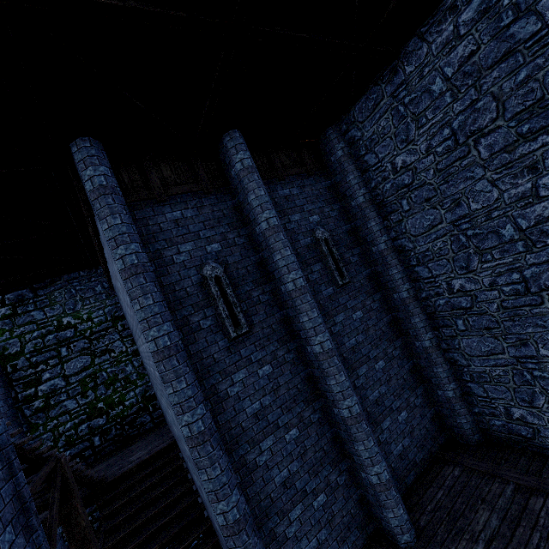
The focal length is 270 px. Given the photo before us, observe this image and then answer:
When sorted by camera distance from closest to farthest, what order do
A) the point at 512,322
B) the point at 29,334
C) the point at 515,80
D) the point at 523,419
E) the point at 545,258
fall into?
the point at 515,80
the point at 545,258
the point at 512,322
the point at 523,419
the point at 29,334

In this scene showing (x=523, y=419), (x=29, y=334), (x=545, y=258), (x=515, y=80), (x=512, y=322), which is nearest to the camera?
(x=515, y=80)

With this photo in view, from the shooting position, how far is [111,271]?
7898mm

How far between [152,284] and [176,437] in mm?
5328

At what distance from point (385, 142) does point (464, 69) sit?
6.71 ft

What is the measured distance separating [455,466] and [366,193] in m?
7.65

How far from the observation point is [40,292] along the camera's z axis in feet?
34.3

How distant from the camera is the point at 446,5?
5.36m

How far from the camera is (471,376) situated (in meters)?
7.30

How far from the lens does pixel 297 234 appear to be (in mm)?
7473

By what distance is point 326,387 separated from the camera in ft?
20.3

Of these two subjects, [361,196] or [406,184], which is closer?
[406,184]

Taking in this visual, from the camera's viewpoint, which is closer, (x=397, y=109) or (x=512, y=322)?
(x=512, y=322)

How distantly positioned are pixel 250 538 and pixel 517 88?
899cm

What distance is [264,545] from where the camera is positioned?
207 inches

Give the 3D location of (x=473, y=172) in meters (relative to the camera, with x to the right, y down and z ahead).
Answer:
(4.25, -2.17, 5.86)

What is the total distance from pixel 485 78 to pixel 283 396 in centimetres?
758

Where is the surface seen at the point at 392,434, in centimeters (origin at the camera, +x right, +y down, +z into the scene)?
(311, 422, 723)

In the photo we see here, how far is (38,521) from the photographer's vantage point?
365 cm

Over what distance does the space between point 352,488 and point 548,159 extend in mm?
7788

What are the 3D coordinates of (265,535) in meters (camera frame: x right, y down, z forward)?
(-0.17, 5.04, 5.29)

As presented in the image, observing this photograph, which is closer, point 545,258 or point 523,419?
point 545,258

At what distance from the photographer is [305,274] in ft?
23.9
